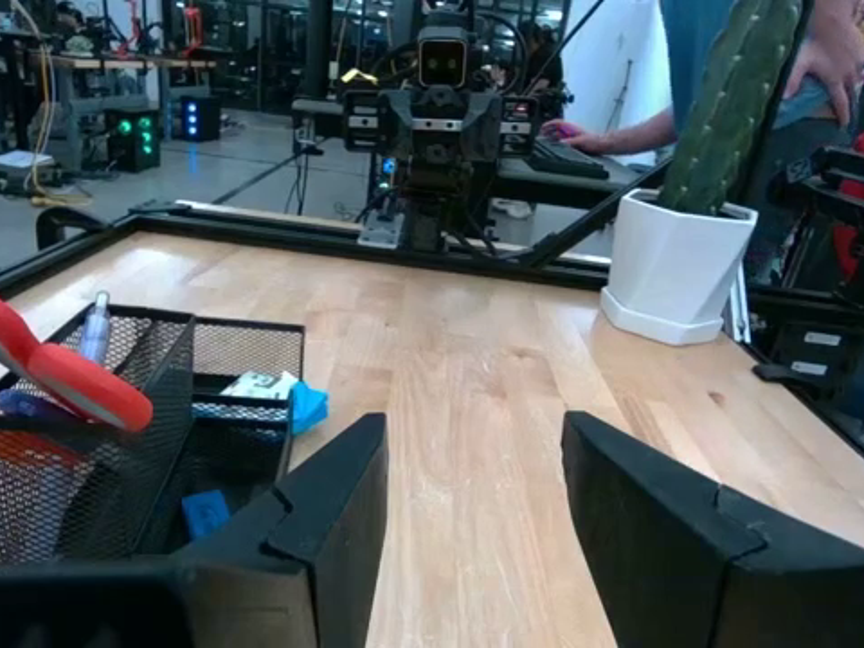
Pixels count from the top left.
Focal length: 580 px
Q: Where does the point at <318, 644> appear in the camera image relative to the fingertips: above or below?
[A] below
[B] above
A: A
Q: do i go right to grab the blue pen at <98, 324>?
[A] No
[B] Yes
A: A
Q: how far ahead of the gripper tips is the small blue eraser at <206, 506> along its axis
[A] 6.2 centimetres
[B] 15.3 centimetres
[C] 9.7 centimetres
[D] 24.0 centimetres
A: B
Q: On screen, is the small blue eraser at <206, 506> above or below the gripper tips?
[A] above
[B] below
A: B
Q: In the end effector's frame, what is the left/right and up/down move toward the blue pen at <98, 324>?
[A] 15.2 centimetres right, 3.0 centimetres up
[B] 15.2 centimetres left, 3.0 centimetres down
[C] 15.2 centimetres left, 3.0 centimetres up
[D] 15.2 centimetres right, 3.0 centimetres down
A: B
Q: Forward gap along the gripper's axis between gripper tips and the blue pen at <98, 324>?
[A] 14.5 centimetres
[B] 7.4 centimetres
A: A
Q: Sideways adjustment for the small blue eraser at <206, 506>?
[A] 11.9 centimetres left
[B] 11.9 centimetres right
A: A
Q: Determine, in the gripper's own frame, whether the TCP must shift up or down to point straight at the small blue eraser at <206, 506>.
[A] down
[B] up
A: A
